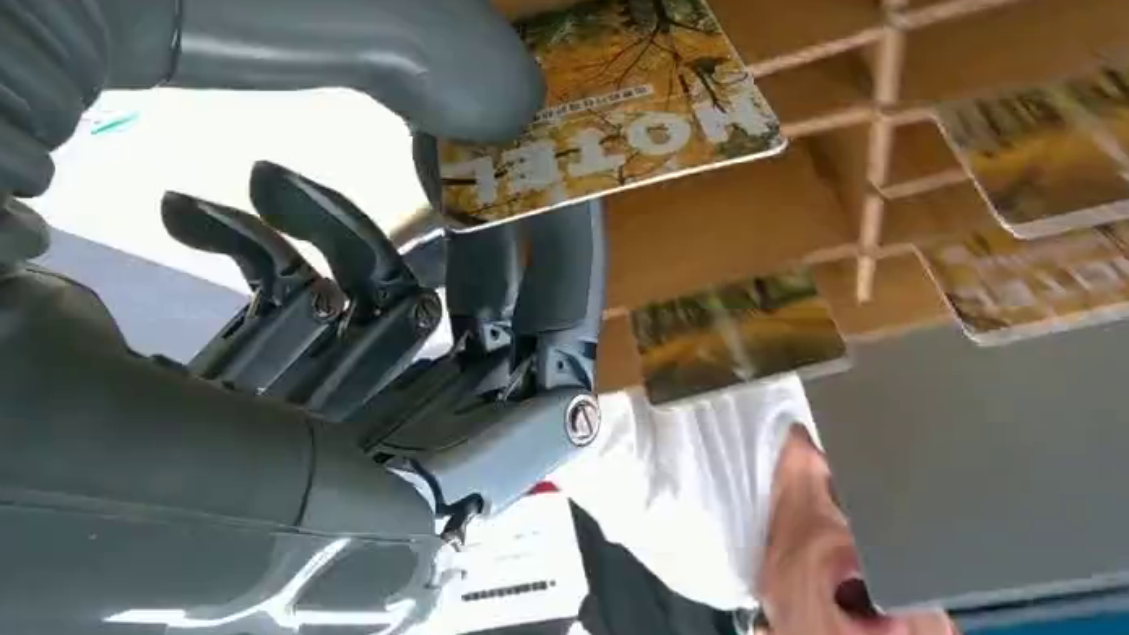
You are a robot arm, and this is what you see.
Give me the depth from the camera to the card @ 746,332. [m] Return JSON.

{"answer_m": 0.207}

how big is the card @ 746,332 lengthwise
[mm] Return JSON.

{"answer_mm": 56}

